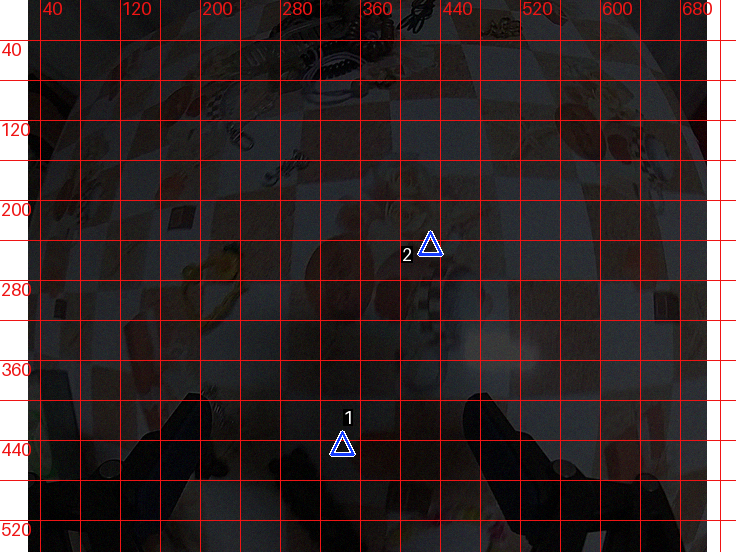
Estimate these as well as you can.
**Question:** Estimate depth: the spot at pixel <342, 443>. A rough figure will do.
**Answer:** ~18 centimeters

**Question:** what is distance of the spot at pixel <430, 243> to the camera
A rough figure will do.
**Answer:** ~20 centimeters

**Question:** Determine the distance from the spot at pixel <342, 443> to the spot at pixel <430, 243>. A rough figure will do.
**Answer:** ~13 centimeters

